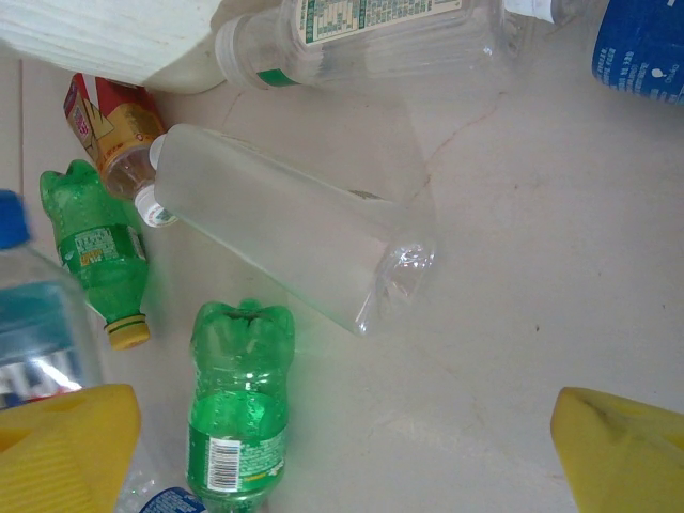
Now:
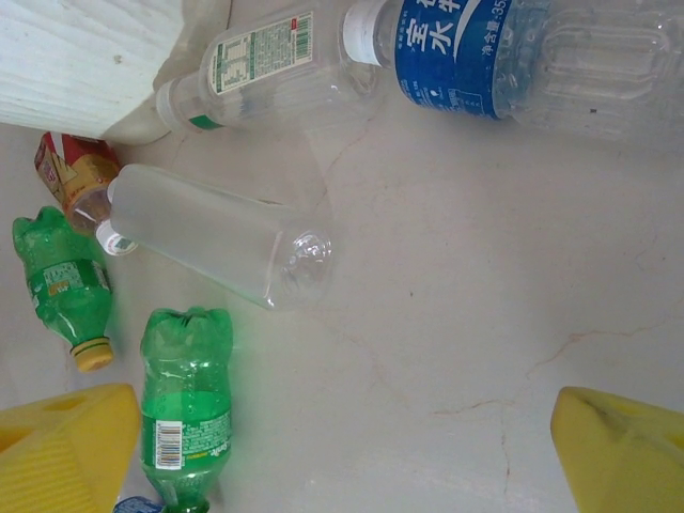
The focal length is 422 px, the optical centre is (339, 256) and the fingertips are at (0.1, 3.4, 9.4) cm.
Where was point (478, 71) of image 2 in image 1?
out of view
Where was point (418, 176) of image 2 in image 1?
[568, 179]
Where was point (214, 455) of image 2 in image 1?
[271, 475]
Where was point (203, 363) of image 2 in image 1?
[266, 374]
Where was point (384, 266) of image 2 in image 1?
[502, 288]
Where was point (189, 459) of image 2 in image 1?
[246, 481]
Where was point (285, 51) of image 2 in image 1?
out of view
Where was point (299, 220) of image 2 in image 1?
[411, 228]
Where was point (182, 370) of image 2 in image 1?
[240, 380]
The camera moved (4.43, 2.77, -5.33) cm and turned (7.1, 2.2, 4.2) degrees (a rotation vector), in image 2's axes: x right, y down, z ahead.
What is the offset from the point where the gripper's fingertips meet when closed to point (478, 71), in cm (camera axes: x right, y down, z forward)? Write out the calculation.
In image 1: out of view, so can't triangulate
Depth by eye ≈ 16.7 cm
Right of the camera = (x - centre x) × depth / focal length = (478 - 339) × 16.7 / 422 = 5.5 cm
Down from the camera = (y - centre y) × depth / focal length = (71 - 256) × 16.7 / 422 = -7.3 cm
From the fingertips = (right, down, depth) - fingertips = (5.5, -7.3, 16.7) - (0.1, 3.4, 9.4) = (5.4, -10.7, 7.3) cm
Between the fingers? no
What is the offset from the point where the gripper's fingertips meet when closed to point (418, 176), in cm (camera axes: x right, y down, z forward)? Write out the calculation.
In image 1: (568, 179)
Lens distortion: small
Without the rotation = (568, 179) rotated by (-7.1, -2.2, -4.2) degrees = (540, 218)
Parallax in x = 540 - 418 = 122 px
Pixels from centre = 540 - 339 = 201 px
Depth = (focal length × move right - pixels from centre × move ahead) / parallax = (422 × 4.43 - 201 × (-5.33)) / 122 = (1869.46 - (-1071.33)) / 122 = 2940.79 / 122 = 24.1 cm
Right of the camera = (x - centre x) × depth / focal length = (418 - 339) × 24.1 / 422 = 4.5 cm
Down from the camera = (y - centre y) × depth / focal length = (176 - 256) × 24.1 / 422 = -4.6 cm
From the fingertips = (right, down, depth) - fingertips = (4.5, -4.6, 24.1) - (0.1, 3.4, 9.4) = (4.4, -8.0, 14.7) cm
Between the fingers? no
